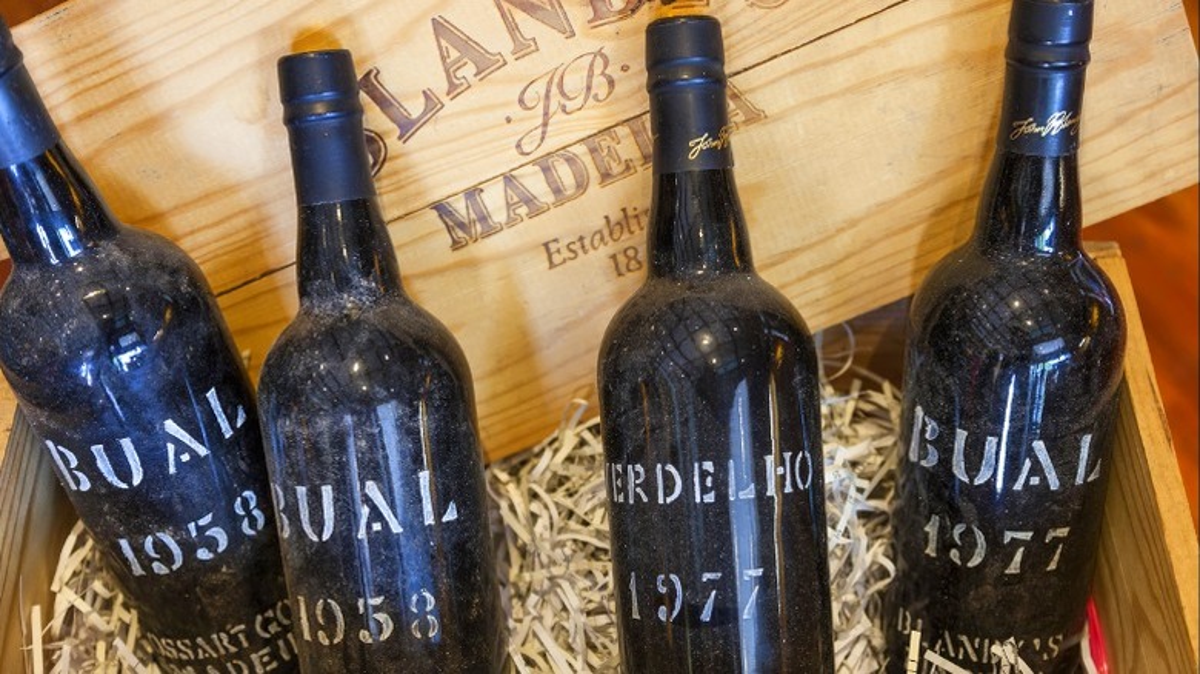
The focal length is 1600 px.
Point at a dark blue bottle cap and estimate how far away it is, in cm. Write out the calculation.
Location: (688, 94)
Endpoints: (682, 17), (694, 170)
Size in the image = √((694 − 682)² + (170 − 17)²) = 153 px
Physical size ≈ 5.6 cm
Depth = focal length × physical size / size in the image = 1600 × 5.6 / 153 = 58.6 cm
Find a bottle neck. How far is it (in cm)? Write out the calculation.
Location: (694, 186)
Endpoints: (686, 86), (700, 273)
Size in the image = √((700 − 686)² + (273 − 86)²) = 188 px
Physical size ≈ 7.0 cm
Depth = focal length × physical size / size in the image = 1600 × 7.0 / 188 = 59.6 cm
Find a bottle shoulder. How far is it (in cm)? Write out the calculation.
Location: (703, 325)
Endpoints: (605, 333), (800, 317)
Size in the image = √((800 − 605)² + (333 − 317)²) = 196 px
Physical size ≈ 7.3 cm
Depth = focal length × physical size / size in the image = 1600 × 7.3 / 196 = 59.6 cm
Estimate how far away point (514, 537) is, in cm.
71.8
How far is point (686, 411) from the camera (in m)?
0.589
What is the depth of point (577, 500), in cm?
70.4
